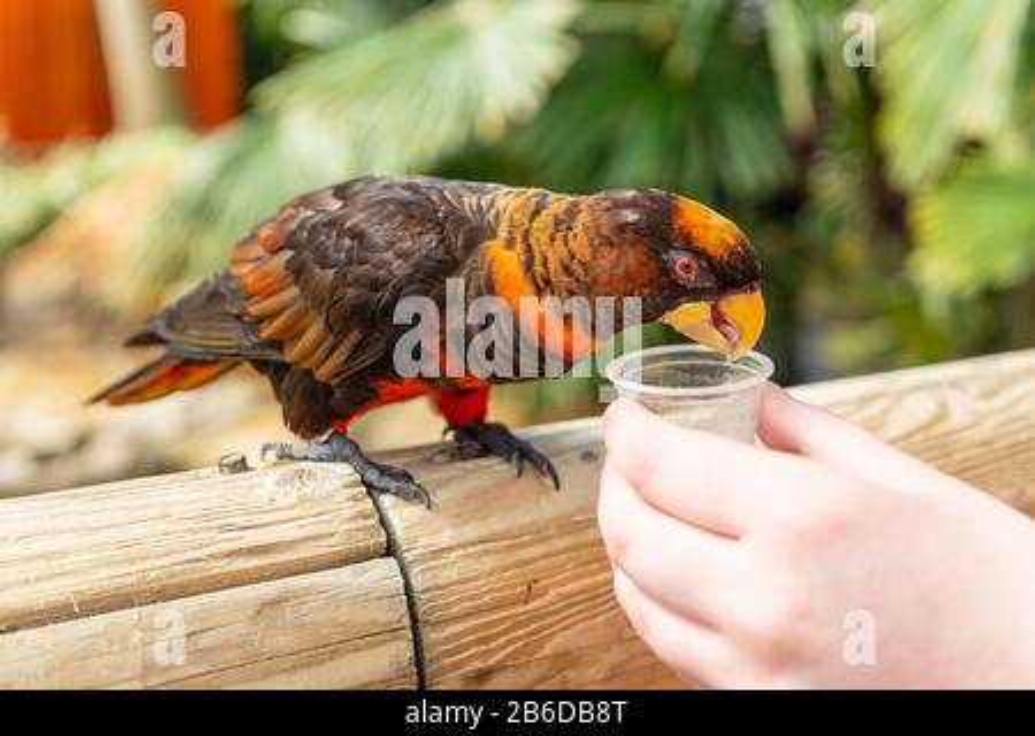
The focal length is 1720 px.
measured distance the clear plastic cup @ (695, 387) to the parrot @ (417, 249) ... 14.5 centimeters.
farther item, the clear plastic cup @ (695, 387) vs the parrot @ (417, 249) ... The parrot.
